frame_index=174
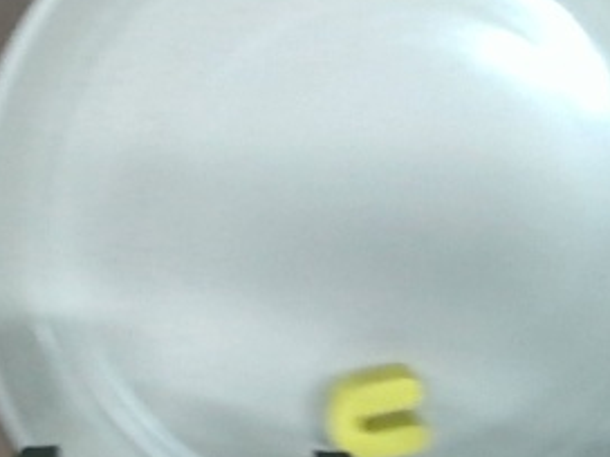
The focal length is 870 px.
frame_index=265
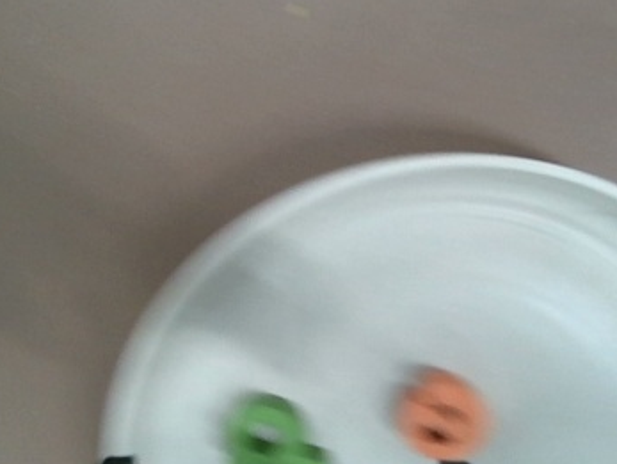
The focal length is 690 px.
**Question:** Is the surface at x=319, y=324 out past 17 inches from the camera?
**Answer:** no

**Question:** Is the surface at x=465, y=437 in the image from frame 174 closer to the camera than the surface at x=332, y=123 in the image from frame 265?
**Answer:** no

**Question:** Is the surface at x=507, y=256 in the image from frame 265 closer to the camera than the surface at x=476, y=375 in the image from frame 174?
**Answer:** yes

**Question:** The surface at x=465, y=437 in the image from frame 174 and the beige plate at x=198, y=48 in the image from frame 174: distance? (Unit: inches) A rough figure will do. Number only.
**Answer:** 5

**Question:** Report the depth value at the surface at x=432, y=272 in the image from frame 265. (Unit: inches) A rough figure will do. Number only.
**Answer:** 8

